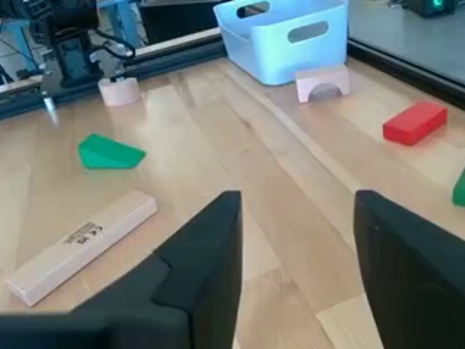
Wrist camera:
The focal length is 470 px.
Viewed upside down, would the red block at (x=405, y=129) look higher in the photo than the plain tan wooden block at (x=35, y=280)?
=> no
Sweeping the gripper from the image's right edge toward its left edge, which object does it meet first, the red block at (x=405, y=129) or the plain tan wooden block at (x=35, y=280)?
=> the red block
If the image were flipped top-to-bottom, would the plain tan wooden block at (x=35, y=280) lie to the right or left of the red block at (x=405, y=129)?
=> left
